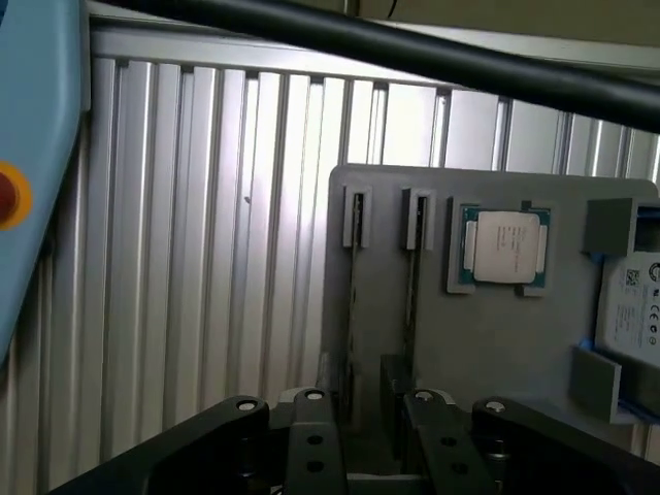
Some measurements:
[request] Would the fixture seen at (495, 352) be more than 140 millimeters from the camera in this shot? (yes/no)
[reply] yes
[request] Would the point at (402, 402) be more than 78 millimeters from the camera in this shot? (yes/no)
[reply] yes
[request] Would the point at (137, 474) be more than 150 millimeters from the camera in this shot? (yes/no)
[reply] no
